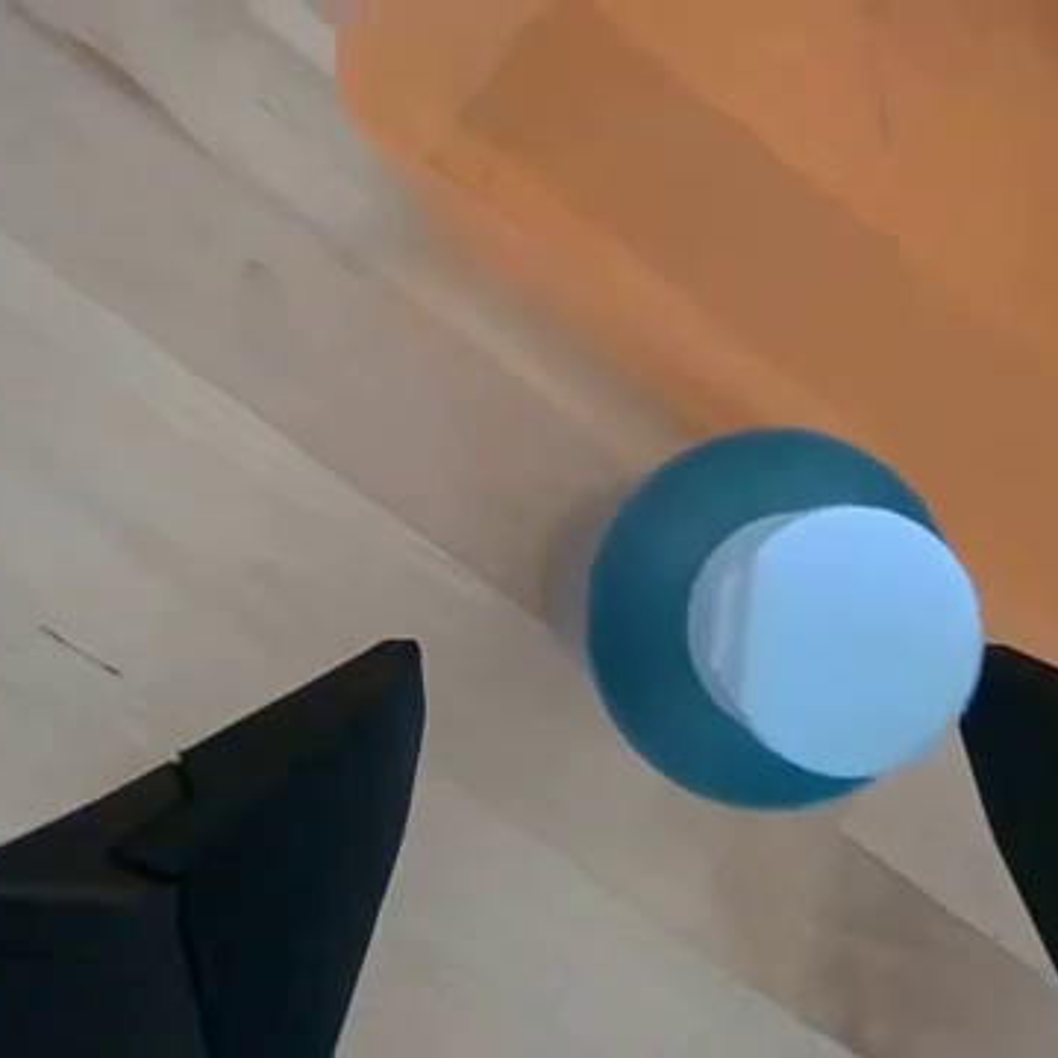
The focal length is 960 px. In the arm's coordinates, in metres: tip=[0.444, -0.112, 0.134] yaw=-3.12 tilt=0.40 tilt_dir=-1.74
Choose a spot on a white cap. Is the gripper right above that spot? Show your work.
White cap: pixel (836, 639)
Spot straight below the gripper: (704, 685)
Offset right in the image: about 0.010 m
Offset up in the image: about 0.007 m
Image right, in the arm's axes = (cos(yaw), sin(yaw)) = (cos(-3.12), sin(-3.12)) = (-1.000, -0.022)
Image up, in the arm's axes = (-sin(yaw), cos(yaw)) = (0.022, -1.000)
Move = offset right * image right + offset up * image up = 0.010 * (-1.000, -0.022) + 0.007 * (0.022, -1.000) = (-0.010, -0.007) m
New position = tip + move = (0.444, -0.112) + (-0.010, -0.007) = (0.434, -0.119) m
Length of the move = sqrt((-0.010)^2 + (-0.007)^2) = 0.012 m
Lined up (within 0.02 m)? 0.012 < 0.02, so yes
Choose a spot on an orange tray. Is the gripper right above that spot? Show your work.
Orange tray: pixel (856, 265)
Spot straight below the gripper: (704, 685)
Offset right in the image: about 0.069 m
Offset up in the image: about 0.096 m
Image right, in the arm's axes = (cos(yaw), sin(yaw)) = (cos(-3.12), sin(-3.12)) = (-1.000, -0.022)
Image up, in the arm's axes = (-sin(yaw), cos(yaw)) = (0.022, -1.000)
Move = offset right * image right + offset up * image up = 0.069 * (-1.000, -0.022) + 0.096 * (0.022, -1.000) = (-0.067, -0.098) m
New position = tip + move = (0.444, -0.112) + (-0.067, -0.098) = (0.377, -0.210) m
Length of the move = sqrt((-0.067)^2 + (-0.098)^2) = 0.119 m
Lined up (within 0.02 m)? 0.119 >= 0.02, so no
